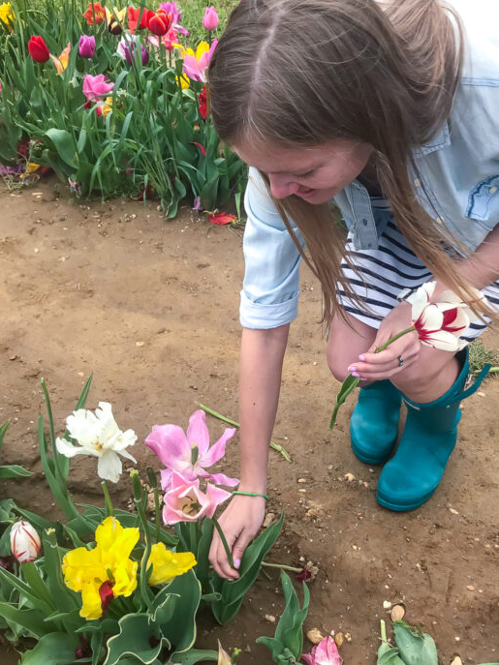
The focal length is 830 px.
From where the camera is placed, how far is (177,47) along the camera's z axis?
9.36 feet

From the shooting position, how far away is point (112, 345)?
7.55 ft

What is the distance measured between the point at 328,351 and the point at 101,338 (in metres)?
0.74

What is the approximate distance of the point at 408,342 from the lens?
1.39 metres

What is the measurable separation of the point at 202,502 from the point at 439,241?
631mm

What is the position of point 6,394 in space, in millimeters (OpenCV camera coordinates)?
(-615, 156, 2117)

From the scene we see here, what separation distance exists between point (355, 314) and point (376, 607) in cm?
62

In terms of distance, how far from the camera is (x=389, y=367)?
1.36 m

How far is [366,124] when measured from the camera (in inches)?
47.8

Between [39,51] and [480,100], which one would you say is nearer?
[480,100]

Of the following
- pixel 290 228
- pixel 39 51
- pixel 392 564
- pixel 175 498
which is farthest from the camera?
pixel 39 51

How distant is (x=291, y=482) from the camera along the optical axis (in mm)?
1942

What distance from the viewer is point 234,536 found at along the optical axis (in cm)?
150

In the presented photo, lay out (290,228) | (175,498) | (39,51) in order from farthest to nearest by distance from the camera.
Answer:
(39,51) → (290,228) → (175,498)

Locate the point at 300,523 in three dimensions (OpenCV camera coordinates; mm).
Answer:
(114, 423, 1840)

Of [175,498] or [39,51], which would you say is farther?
[39,51]

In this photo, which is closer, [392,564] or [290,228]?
[290,228]

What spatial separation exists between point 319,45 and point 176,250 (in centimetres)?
160

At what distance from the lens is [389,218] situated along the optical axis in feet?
5.57

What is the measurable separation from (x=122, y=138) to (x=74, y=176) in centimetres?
23

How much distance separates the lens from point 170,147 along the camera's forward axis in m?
2.76

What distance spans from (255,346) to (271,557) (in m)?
0.49

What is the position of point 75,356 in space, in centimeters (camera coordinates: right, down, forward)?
(-47, 6, 225)
